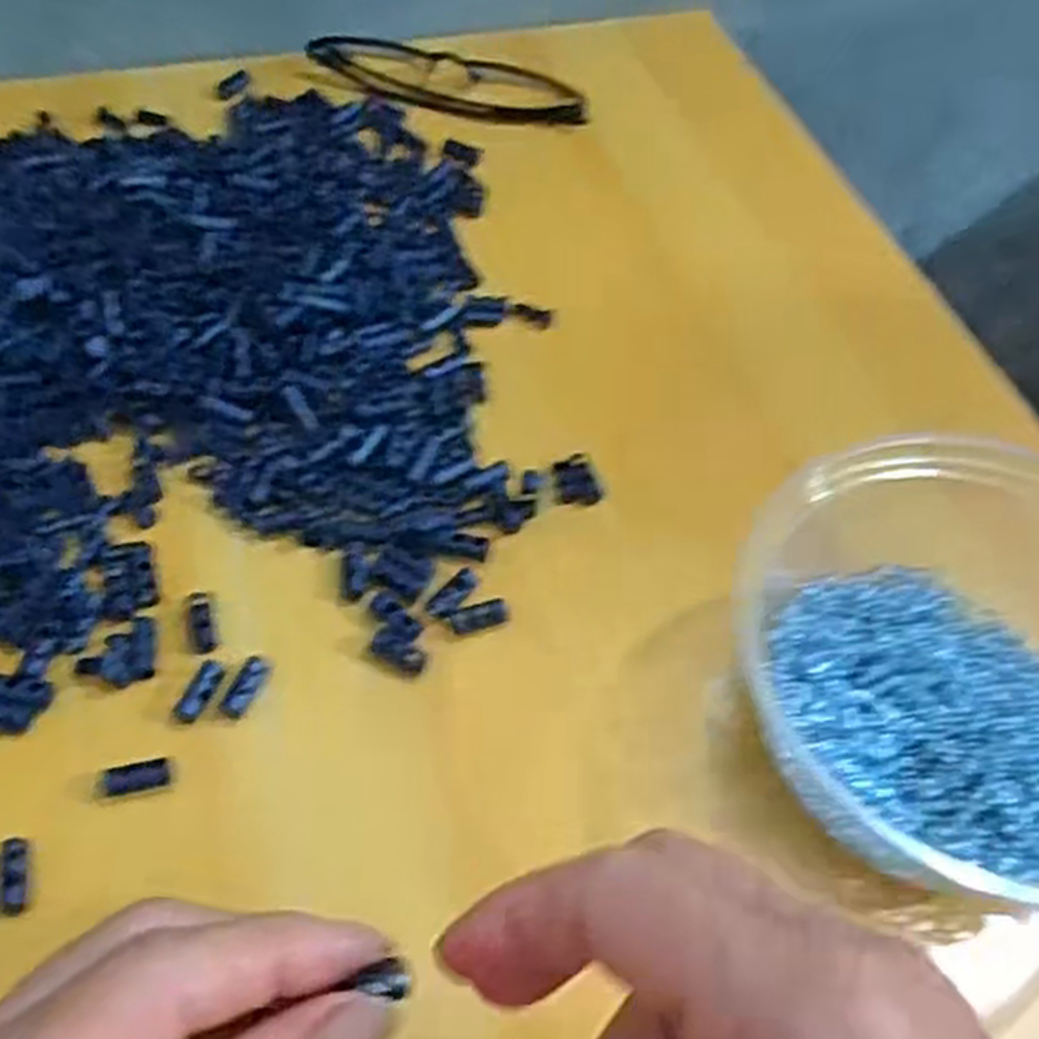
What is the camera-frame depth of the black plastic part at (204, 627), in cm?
32.1
